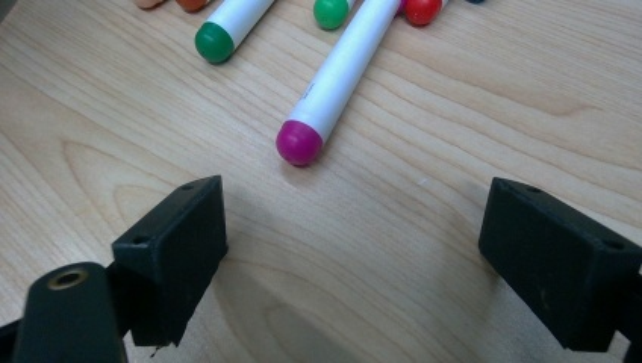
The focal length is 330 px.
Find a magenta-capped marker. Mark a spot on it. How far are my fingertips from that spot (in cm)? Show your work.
Where the fingertips would meet: at (346, 200), depth ~ 11.2 cm
Magenta-capped marker: at (333, 86), depth ~ 11.6 cm
Forward = object depth - fingertip depth = 11.6 - 11.2 = 0.4 cm
Right of the fingertips ~ -0.4 cm
Down from the fingertips ~ -4.0 cm
Total distance = sqrt(forward**2 + right**2 + down**2) = sqrt(0.4**2 + (-0.4)**2 + (-4.0)**2) = 4.0 cm
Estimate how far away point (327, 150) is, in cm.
11.9
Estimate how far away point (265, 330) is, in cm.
9.2
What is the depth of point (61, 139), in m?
0.123
